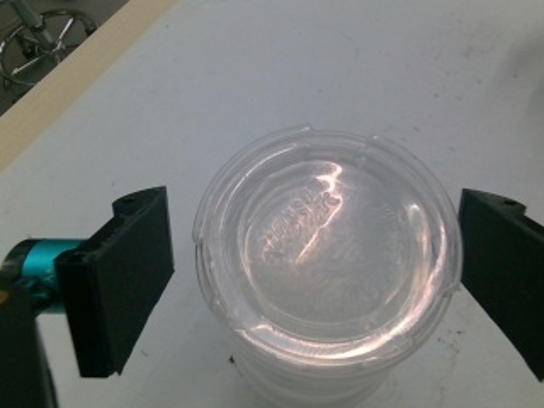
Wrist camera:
**Question:** What's the camera's distance to the white tabletop at <395, 77>, in mm? If it isn't there, say "n/a".
**Answer:** 325 millimeters

**Question:** what's the real distance the spot at <279, 391> to the spot at <521, 388>
Use mm.
**Answer:** 144 millimeters

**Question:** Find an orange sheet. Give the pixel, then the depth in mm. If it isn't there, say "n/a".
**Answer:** n/a

**Question:** How far into the scene is the spot at <473, 41>, counting from the camera, in mm?
**Answer:** 338 millimeters

